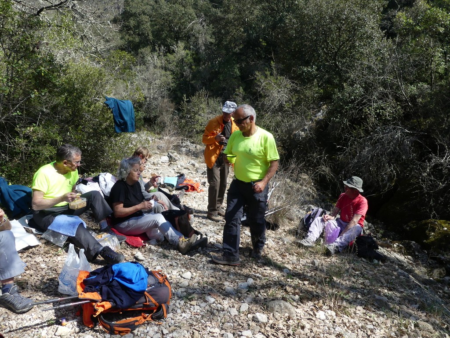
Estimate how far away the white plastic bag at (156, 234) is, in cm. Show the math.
Edge pixels: (147, 235), (163, 235)
Physical size ≈ 19.9 cm
Size in the image = 163 - 147 = 16 px
Focal length ≈ 350 px
Distance = focal length × physical size / size in the image = 350 × 19.9 / 16 = 435.3 cm
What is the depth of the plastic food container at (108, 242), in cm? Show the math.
Edge pixels: (96, 236), (120, 246)
Physical size ≈ 29.0 cm
Size in the image = √((120 - 96)² + (246 - 236)²) = 26 px
Distance = focal length × physical size / size in the image = 350 × 29.0 / 26 = 390.4 cm
